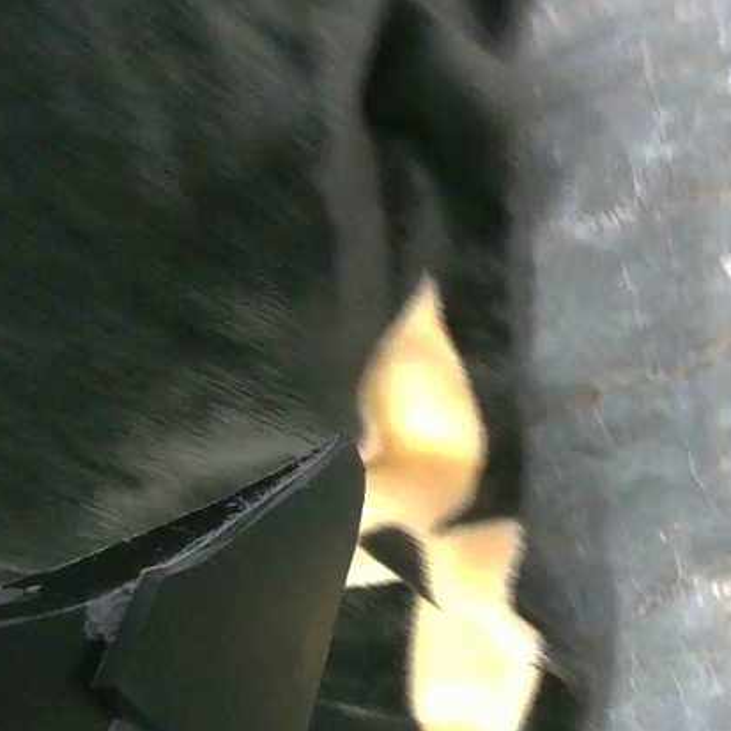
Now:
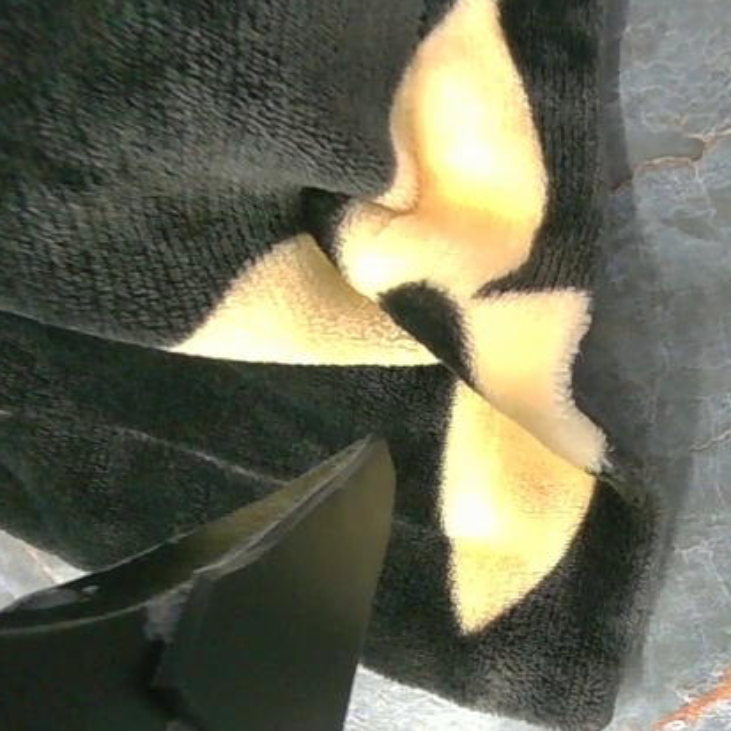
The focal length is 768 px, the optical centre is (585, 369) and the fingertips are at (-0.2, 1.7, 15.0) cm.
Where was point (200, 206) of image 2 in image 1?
[220, 480]
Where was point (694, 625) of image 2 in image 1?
out of view
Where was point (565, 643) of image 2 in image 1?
out of view
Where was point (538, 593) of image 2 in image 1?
out of view
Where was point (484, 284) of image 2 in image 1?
[437, 521]
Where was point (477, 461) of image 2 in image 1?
[438, 654]
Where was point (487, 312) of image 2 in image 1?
[441, 542]
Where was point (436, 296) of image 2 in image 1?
[400, 533]
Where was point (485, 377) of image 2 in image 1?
[442, 594]
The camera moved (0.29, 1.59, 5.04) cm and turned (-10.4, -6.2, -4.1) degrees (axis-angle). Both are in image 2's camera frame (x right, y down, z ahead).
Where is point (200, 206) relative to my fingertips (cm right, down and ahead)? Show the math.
In image 1: (220, 480)
Lens distortion: small
Corrected for the turn = (220, 480) rotated by (10.4, 6.2, 4.1) degrees = (318, 316)
Shift in x = 318 - 200 = 118 px
Pixels from centre = 318 - 585 = -267 px
Depth = (focal length * move right - pixels from centre * move ahead) / shift = (768 * 0.29 - (-267) * 5.04) / 118 = (222.72 - (-1345.68)) / 118 = 1568.4 / 118 = 13.3 cm
Right of the camera = (x - centre x) * depth / focal length = (200 - 585) * 13.3 / 768 = -6.7 cm
Down from the camera = (y - centre y) * depth / focal length = (206 - 369) * 13.3 / 768 = -2.8 cm
Offset = (right, down, depth) - fingertips = (-6.7, -2.8, 13.3) - (-0.2, 1.7, 15.0) = (-6.5, -4.5, -1.7) cm
Between the fingers? no
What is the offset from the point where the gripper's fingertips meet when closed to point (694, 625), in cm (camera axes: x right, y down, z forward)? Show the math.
In image 1: out of view, so can't triangulate
Depth ≈ 18.1 cm
Right of the camera = (x - centre x) * depth / focal length = (694 - 585) * 18.1 / 768 = 2.6 cm
Down from the camera = (y - centre y) * depth / focal length = (625 - 369) * 18.1 / 768 = 6.0 cm
Offset = (right, down, depth) - fingertips = (2.6, 6.0, 18.1) - (-0.2, 1.7, 15.0) = (2.8, 4.3, 3.1) cm
Between the fingers? no
